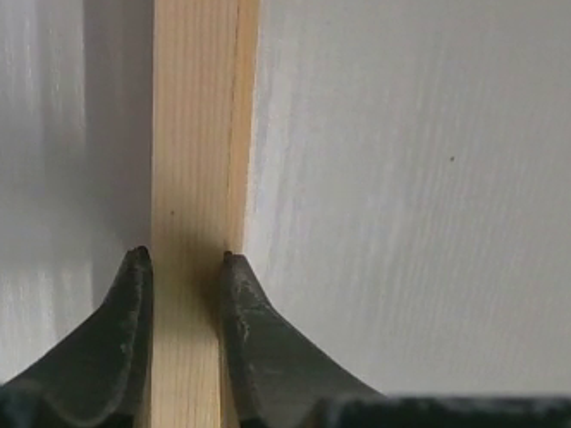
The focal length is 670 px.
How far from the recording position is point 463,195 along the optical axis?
18.8 centimetres

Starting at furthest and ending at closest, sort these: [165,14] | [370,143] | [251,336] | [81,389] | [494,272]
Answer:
[494,272] > [370,143] > [165,14] > [251,336] > [81,389]

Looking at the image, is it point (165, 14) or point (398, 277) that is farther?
point (398, 277)

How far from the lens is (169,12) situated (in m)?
0.121

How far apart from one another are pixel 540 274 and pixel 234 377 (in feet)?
0.498

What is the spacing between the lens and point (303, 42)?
149mm

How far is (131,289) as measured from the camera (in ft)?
0.389

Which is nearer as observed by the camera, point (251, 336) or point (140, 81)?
point (251, 336)

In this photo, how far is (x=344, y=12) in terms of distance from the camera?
0.151 m

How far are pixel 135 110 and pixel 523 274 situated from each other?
132 mm

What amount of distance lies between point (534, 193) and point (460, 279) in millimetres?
32

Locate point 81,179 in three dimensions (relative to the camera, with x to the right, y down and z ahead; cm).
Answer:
(-4.3, -0.7, 13.8)

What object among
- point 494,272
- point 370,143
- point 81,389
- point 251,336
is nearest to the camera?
point 81,389

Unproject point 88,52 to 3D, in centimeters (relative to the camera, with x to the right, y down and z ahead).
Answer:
(-3.9, -3.2, 12.9)

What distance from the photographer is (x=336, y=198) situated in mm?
170

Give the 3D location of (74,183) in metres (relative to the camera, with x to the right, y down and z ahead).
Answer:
(-0.045, -0.007, 0.138)

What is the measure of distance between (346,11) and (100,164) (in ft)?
0.210

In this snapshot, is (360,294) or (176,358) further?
(360,294)

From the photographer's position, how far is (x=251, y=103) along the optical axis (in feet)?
0.480

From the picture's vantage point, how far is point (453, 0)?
0.532 ft

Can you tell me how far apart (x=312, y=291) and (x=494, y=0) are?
0.084 metres

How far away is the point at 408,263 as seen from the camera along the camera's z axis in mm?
189

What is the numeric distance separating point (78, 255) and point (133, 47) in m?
0.047
